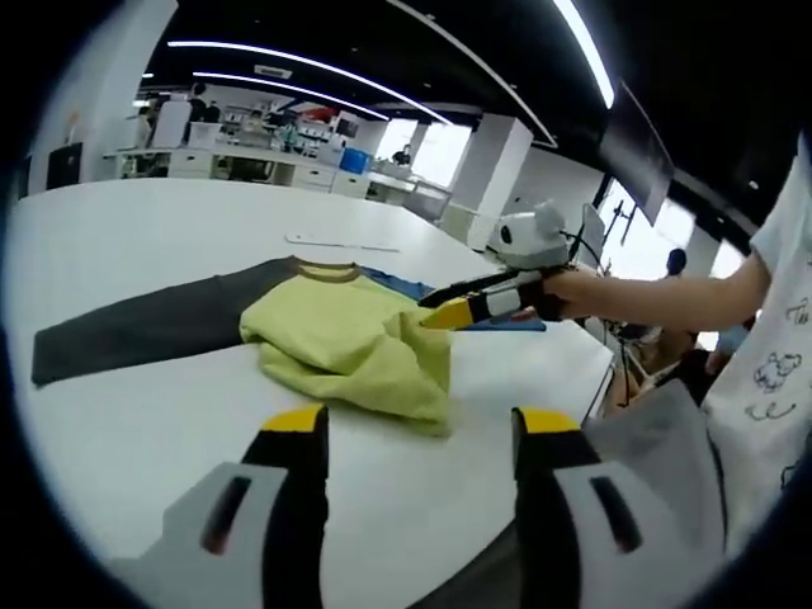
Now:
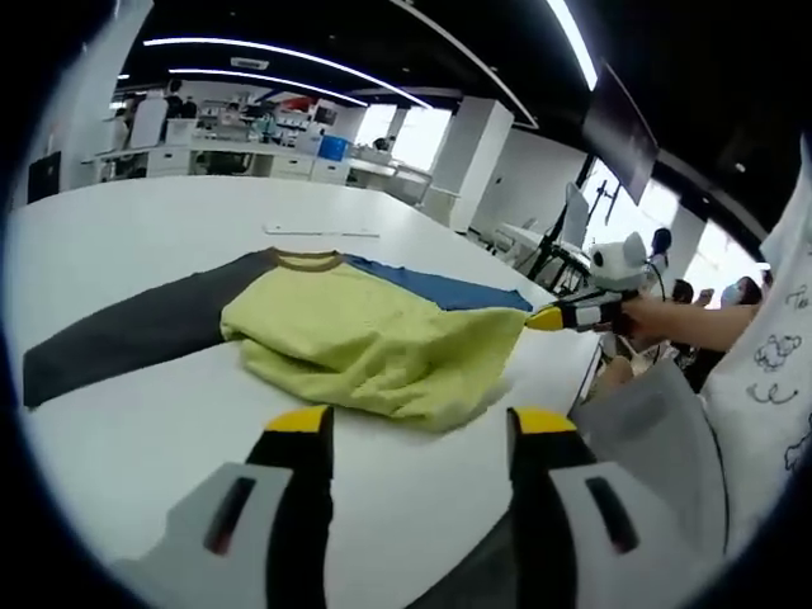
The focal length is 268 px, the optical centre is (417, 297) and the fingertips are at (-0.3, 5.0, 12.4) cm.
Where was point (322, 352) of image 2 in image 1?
[339, 360]
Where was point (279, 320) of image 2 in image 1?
[297, 327]
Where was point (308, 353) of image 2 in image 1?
[325, 362]
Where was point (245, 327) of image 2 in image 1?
[264, 331]
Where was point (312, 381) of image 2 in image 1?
[327, 387]
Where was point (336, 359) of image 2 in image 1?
[352, 368]
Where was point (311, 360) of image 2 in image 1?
[327, 369]
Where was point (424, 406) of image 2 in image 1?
[434, 413]
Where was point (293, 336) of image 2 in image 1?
[311, 344]
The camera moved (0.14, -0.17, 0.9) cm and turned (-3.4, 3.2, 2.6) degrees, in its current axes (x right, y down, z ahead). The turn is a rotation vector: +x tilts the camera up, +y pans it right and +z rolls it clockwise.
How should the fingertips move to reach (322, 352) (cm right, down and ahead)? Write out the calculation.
Same point in image 1: (339, 360)
Lens distortion: small
Without the rotation = (339, 360) rotated by (3.4, -3.2, -2.6) degrees = (326, 348)
Disparity in x = 326 - 322 = 4 px, too small to triangulate
Estimated depth ≈ 23.4 cm
Right of the camera ≈ -8.8 cm
Down from the camera ≈ 5.1 cm
Offset = (right, down, depth) - fingertips = (-8.8, 5.1, 23.4) - (-0.3, 5.0, 12.4) = (-8.5, 0.1, 11.0) cm
Between the fingers? no
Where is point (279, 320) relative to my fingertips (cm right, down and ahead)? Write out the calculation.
Same point in image 1: (297, 327)
Lens distortion: small
Without the rotation = (297, 327) rotated by (3.4, -3.2, -2.6) degrees = (280, 317)
Disparity in y = 317 - 320 = -3 px, too small to triangulate
Estimated depth ≈ 26.7 cm
Right of the camera ≈ -15.2 cm
Down from the camera ≈ 2.5 cm
Offset = (right, down, depth) - fingertips = (-15.2, 2.5, 26.7) - (-0.3, 5.0, 12.4) = (-14.9, -2.5, 14.3) cm
Between the fingers? no
